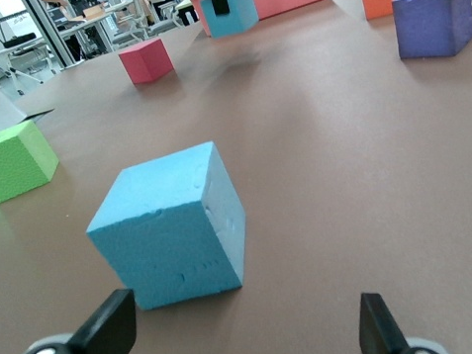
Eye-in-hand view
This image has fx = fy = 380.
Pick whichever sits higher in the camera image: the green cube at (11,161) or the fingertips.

In the camera image, the green cube at (11,161) appears higher than the fingertips.

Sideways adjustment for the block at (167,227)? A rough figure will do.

About 4 cm left, I think.

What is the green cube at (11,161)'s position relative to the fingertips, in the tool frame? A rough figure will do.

Shift 27 cm left, 3 cm up and 24 cm forward.

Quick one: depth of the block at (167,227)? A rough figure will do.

18 cm, roughly.

